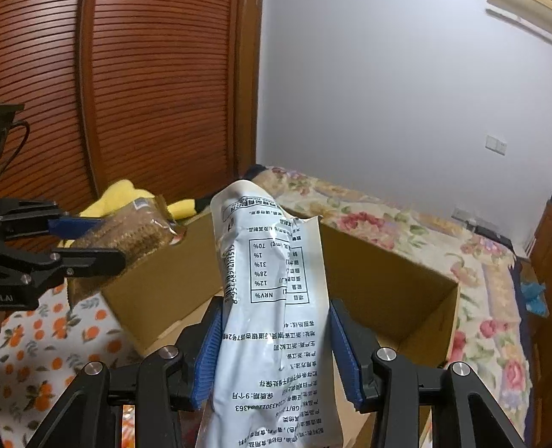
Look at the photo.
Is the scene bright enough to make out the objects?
Yes, the scene is well lit and the main objects are easy to make out.
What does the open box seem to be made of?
The open box seems to be made of brown cardboard.
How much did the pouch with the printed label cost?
Can't tell from the photo.
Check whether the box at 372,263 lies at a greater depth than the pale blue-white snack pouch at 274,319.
Yes.
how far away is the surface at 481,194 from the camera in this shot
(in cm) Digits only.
146.9
